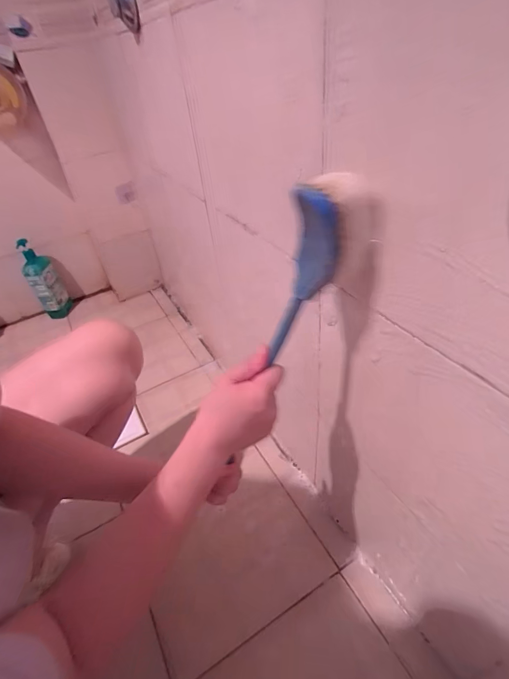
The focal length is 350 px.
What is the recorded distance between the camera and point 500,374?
251 millimetres

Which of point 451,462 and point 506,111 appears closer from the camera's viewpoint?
point 506,111

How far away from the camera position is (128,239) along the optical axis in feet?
3.879

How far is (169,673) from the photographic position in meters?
0.527

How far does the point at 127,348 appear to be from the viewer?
1.723 ft

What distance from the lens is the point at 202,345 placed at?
107.9 cm

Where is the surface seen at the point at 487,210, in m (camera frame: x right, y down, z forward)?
(0.143, -0.079, 0.218)

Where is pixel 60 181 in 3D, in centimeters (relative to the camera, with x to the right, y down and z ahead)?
(-58.3, -47.5, 106.5)

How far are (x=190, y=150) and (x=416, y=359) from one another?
33.98 inches

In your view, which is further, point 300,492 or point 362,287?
point 300,492

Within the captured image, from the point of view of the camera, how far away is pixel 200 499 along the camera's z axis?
1.110ft

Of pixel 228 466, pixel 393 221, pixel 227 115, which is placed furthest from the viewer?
pixel 227 115

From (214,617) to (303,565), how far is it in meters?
0.166

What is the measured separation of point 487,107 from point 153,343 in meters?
1.001

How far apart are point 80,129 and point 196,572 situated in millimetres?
1100

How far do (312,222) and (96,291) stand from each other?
1214 millimetres

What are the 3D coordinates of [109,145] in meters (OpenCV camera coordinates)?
(-0.401, -0.537, 0.981)

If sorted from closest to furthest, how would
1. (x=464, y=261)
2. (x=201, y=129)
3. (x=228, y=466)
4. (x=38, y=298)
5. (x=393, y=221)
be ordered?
(x=464, y=261)
(x=393, y=221)
(x=228, y=466)
(x=201, y=129)
(x=38, y=298)

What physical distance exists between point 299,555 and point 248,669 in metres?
0.172

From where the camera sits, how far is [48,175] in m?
1.050

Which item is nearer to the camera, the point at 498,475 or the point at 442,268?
the point at 442,268

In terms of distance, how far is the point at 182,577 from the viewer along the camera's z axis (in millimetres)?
627

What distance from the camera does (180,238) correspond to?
1160mm
